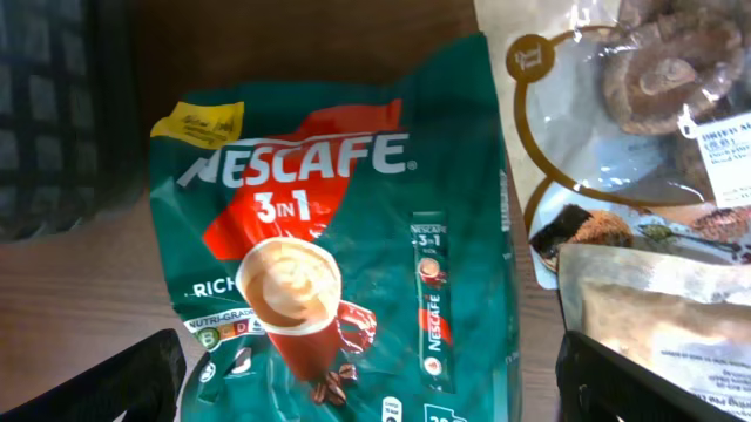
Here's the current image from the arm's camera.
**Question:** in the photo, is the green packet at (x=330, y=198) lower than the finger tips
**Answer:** no

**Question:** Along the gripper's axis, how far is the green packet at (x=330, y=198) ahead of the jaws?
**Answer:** 3.5 in

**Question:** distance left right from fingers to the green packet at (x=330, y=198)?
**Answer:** 0.8 in to the left

